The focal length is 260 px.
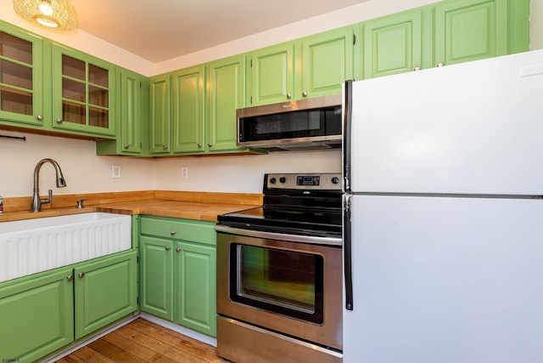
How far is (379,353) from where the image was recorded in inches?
45.3

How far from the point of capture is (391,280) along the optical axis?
1.11m

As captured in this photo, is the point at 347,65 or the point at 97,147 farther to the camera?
the point at 97,147

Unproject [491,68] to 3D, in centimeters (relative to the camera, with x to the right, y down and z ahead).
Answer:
(81, -41, 95)

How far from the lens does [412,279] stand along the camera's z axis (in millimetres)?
1076

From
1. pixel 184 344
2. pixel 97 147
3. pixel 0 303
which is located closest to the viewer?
pixel 0 303

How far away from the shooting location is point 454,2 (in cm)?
137

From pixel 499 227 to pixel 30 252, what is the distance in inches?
87.9

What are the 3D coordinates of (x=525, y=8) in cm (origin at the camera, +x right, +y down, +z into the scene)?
(123, -84, 126)

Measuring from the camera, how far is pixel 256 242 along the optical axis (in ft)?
4.85

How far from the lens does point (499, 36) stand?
4.24ft

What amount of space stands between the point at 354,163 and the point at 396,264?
1.53ft

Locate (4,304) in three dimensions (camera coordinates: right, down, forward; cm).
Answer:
(-136, 63, 132)

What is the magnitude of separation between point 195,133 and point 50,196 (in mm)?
1159

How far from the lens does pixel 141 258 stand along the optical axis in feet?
6.48

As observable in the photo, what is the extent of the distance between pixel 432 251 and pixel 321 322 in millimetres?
648

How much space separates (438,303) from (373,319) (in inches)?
10.7

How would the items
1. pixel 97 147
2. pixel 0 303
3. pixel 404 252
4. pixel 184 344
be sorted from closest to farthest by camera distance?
pixel 404 252
pixel 0 303
pixel 184 344
pixel 97 147

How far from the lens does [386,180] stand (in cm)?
110

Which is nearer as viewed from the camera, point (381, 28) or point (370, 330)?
point (370, 330)

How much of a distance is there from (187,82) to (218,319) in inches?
72.9

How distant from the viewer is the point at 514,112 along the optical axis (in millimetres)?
926

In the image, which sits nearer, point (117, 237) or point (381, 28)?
point (381, 28)
